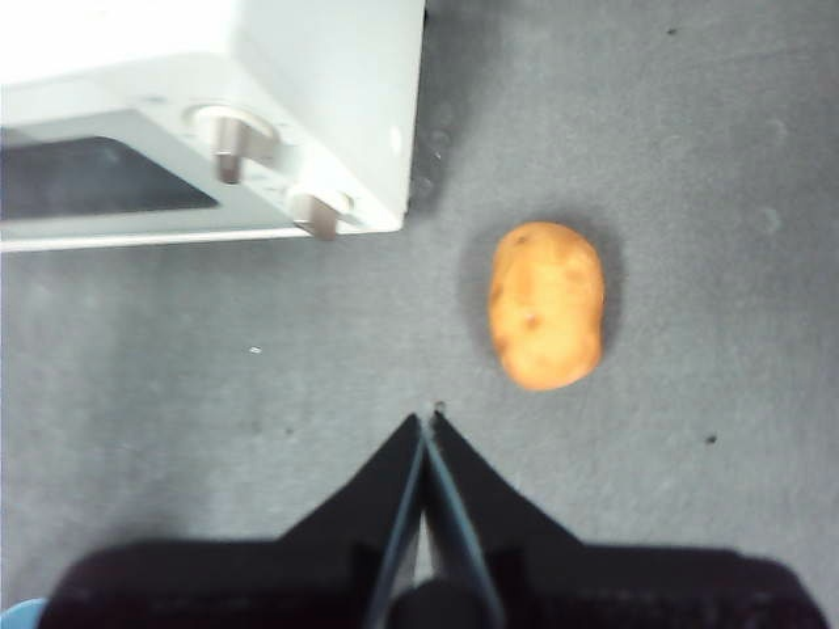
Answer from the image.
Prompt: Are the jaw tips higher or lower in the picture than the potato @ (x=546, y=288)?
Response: The jaw tips are lower in the picture.

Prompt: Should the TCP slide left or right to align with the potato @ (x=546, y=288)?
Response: For the potato @ (x=546, y=288), it's right.

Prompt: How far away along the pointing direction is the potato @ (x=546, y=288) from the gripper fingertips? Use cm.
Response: 16 centimetres or so.

